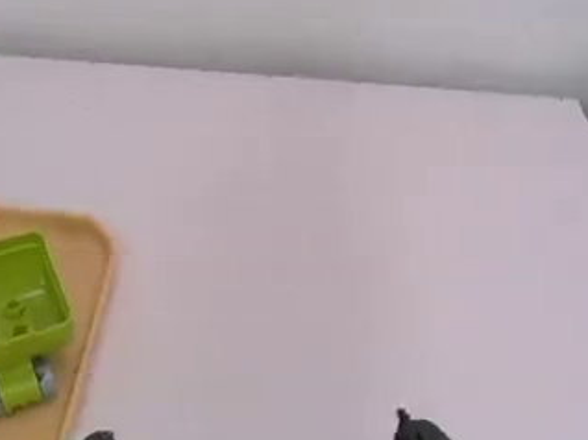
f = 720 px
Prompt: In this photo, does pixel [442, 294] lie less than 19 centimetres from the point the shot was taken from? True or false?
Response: False

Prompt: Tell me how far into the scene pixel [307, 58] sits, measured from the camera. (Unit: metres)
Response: 0.572 metres

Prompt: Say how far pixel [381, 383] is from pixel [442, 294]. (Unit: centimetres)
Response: 7.3 centimetres

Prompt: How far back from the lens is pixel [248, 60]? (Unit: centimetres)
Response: 57.5 centimetres

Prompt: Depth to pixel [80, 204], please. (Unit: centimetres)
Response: 44.1 centimetres

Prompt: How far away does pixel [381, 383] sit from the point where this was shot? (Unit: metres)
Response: 0.372 metres

